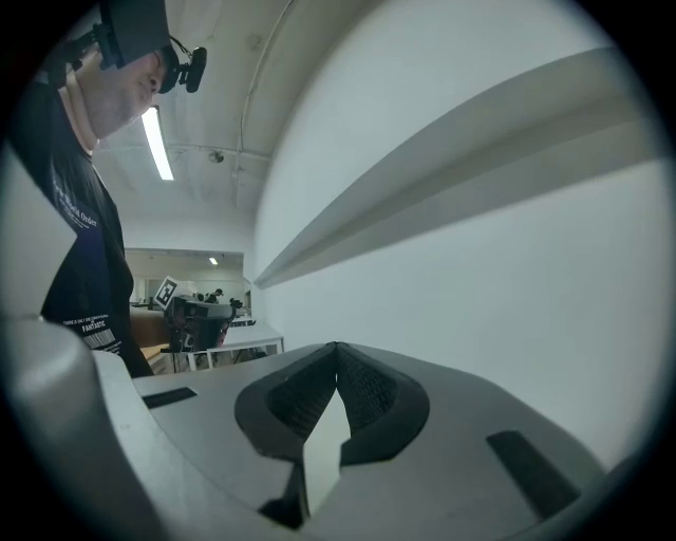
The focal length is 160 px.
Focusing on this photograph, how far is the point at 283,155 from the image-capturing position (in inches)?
51.80

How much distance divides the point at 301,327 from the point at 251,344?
734 millimetres

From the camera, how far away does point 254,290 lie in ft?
10.747

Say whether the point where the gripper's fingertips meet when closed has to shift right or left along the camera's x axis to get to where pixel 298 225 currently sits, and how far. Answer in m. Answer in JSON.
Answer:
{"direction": "left", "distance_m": 0.205}

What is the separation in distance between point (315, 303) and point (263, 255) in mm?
1178

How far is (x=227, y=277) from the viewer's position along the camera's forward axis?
723.8 centimetres

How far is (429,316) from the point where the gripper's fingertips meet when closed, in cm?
44.1

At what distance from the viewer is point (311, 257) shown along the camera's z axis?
3.695 feet

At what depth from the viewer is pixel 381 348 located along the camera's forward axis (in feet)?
1.889

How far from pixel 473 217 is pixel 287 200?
1.057 metres

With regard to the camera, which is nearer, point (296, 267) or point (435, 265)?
point (435, 265)

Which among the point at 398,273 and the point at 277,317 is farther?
the point at 277,317

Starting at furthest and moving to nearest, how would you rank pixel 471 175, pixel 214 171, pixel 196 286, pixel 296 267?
pixel 196 286
pixel 214 171
pixel 296 267
pixel 471 175

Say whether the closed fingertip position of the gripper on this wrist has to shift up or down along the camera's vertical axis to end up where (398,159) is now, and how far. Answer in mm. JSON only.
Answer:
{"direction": "up", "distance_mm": 339}

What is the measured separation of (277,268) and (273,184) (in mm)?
971

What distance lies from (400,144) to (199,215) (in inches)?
161.83

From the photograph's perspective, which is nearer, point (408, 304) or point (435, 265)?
point (435, 265)

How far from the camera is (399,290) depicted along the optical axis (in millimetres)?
528

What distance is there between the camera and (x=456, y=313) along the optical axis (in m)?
0.363

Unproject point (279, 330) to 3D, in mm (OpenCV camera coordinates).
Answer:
(-756, 815, 1918)

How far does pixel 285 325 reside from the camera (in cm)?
166.7

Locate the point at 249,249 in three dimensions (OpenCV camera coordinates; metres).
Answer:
(-1.941, -0.388, 3.248)

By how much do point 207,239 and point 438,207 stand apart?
3905 mm

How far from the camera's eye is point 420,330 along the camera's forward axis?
0.448 meters

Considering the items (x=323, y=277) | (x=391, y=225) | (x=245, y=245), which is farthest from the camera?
(x=245, y=245)

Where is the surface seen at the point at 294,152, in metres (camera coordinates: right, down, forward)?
(-0.330, -0.871, 1.033)

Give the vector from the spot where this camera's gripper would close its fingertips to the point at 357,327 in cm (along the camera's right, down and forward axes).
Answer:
(9.8, 22.0, 59.4)
